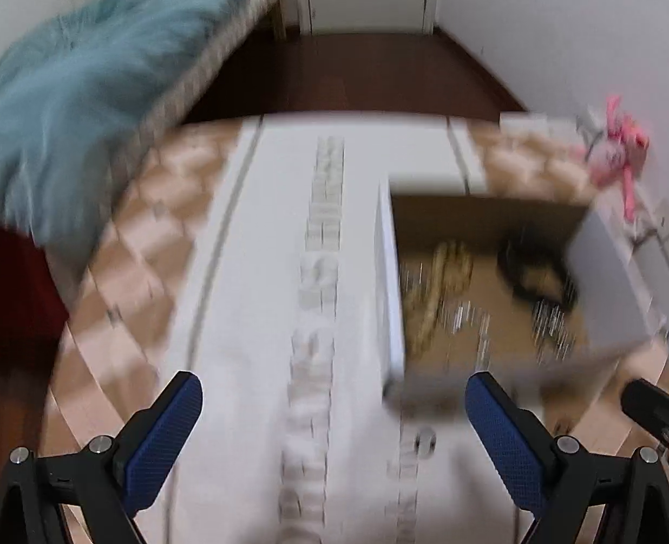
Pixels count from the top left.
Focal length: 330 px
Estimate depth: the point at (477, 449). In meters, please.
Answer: The camera is 0.175 m from the point at (477, 449).
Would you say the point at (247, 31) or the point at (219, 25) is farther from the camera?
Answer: The point at (247, 31) is further.
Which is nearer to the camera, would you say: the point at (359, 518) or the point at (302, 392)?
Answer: I'd say the point at (359, 518).
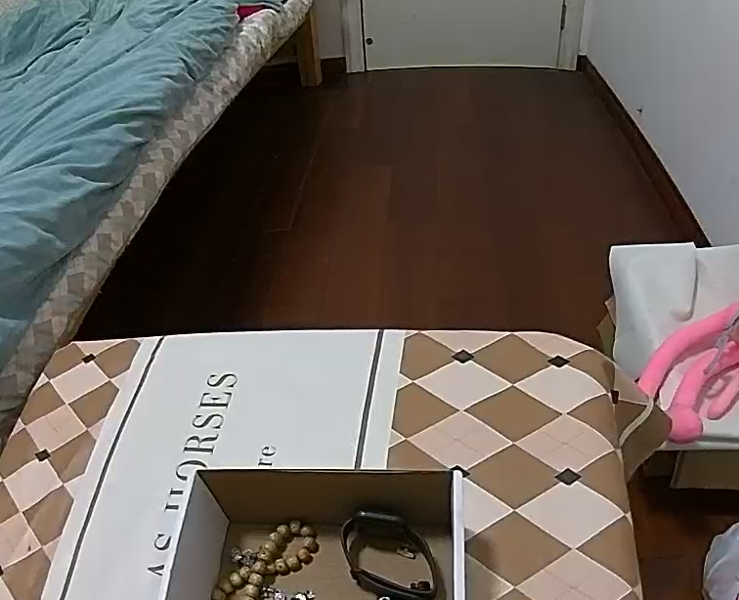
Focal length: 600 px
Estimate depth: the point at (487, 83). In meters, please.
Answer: The camera is 2.218 m from the point at (487, 83).
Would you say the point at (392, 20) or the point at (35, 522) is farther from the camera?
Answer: The point at (392, 20) is further.
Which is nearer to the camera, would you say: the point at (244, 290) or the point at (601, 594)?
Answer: I'd say the point at (601, 594).
